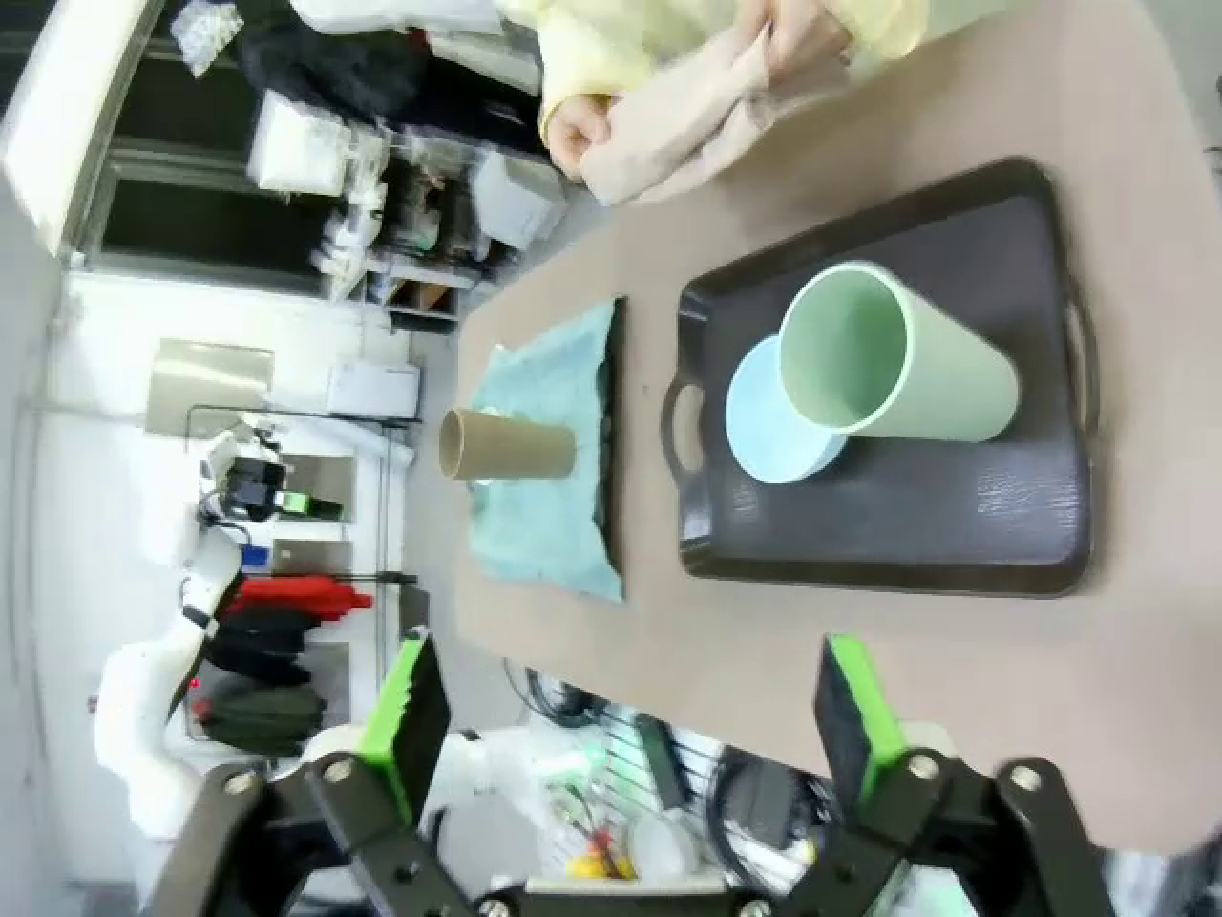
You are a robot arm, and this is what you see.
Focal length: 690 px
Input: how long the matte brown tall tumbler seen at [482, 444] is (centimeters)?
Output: About 16.5 centimeters, I think.
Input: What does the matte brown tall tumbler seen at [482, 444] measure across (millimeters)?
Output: 71 millimeters or so.
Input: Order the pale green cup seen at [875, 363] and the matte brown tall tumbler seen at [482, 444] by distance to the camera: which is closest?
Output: Looks like the pale green cup.
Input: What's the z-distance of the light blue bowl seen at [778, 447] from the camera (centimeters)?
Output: Approximately 51.8 centimeters.
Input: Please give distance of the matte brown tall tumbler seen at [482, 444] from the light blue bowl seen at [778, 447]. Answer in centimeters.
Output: 38.6 centimeters or so.
